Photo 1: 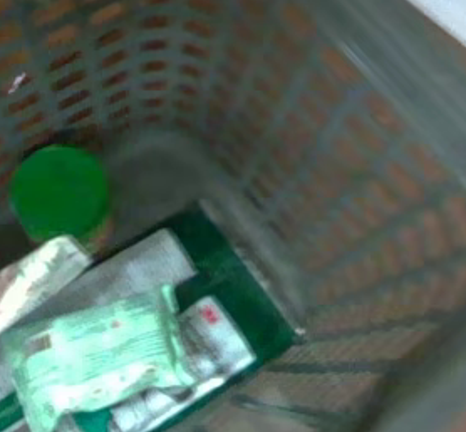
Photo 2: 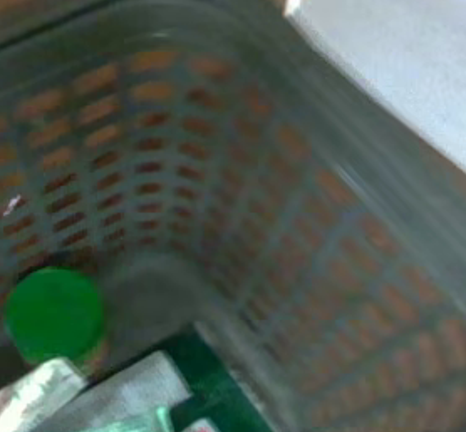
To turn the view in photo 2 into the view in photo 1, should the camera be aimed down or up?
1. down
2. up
1
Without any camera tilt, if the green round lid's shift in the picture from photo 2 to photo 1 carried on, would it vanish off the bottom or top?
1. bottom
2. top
2
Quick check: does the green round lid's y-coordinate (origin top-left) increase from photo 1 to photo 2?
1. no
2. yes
2
